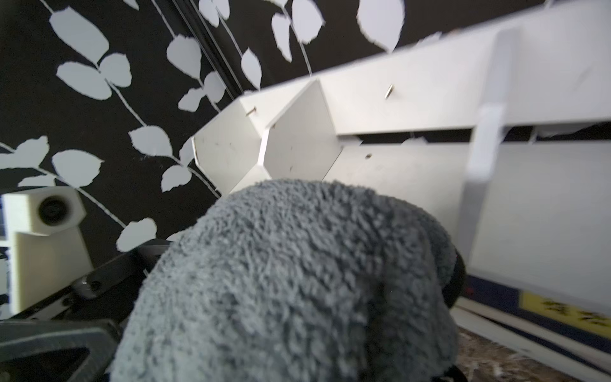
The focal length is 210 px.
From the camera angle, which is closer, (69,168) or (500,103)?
(500,103)

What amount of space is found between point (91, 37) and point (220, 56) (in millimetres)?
283

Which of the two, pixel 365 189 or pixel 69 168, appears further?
pixel 69 168

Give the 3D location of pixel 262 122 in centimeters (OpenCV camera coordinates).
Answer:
(-7.5, -12.9, 39.8)

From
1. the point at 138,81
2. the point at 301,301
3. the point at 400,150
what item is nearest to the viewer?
the point at 301,301

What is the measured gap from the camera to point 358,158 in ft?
1.009

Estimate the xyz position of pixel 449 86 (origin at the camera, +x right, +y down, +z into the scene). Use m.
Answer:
(0.137, -0.096, 0.199)

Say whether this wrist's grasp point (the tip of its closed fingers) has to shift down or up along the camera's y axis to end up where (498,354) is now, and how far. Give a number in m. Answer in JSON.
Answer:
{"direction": "down", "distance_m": 0.155}

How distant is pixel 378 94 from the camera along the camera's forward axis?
24.0 cm

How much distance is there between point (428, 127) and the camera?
239 mm

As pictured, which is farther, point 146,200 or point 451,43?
point 146,200

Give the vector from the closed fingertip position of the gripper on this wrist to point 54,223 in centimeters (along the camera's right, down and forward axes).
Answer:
(-17.5, -3.3, 5.5)

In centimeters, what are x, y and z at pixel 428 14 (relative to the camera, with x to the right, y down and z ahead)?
(20.1, -27.1, 34.1)

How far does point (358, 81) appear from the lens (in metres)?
0.240

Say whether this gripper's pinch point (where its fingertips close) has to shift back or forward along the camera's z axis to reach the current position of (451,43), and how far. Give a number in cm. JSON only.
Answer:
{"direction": "forward", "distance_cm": 8.3}

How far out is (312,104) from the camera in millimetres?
270

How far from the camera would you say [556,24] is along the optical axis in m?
0.146

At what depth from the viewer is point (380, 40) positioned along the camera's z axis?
39.9cm

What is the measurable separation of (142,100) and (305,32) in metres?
0.429

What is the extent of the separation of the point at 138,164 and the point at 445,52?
0.657 meters

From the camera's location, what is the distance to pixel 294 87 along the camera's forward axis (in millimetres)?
305

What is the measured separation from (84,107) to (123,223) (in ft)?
0.848

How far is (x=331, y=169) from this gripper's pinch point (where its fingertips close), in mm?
245

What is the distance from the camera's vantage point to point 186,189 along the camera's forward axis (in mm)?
642

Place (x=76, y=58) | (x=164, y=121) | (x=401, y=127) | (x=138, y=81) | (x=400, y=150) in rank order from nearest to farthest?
(x=401, y=127) → (x=400, y=150) → (x=76, y=58) → (x=138, y=81) → (x=164, y=121)

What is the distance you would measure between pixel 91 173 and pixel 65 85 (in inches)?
6.81

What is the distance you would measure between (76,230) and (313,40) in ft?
1.630
